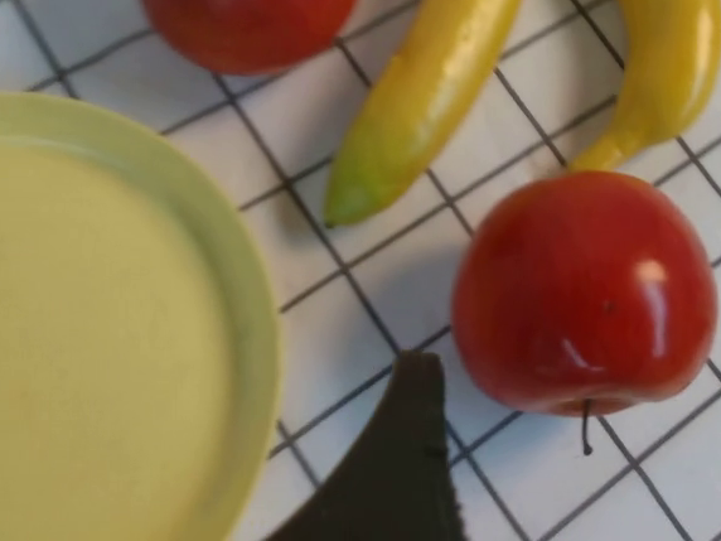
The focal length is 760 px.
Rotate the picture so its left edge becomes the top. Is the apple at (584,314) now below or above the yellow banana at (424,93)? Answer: Below.
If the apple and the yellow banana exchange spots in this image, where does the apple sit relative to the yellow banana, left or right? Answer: Left.
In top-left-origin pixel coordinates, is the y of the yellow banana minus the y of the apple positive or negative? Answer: Negative.
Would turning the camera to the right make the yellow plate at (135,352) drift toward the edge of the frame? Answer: Yes.
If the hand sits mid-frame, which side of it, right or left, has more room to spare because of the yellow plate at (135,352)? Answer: Right.
